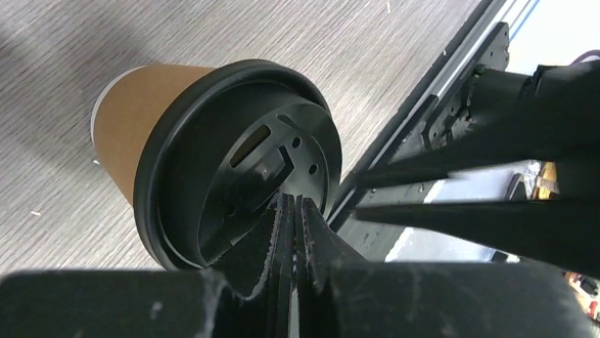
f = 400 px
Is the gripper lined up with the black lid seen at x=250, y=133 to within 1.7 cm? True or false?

false

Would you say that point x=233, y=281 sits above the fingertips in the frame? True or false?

false

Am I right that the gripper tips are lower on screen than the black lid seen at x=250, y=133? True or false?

true

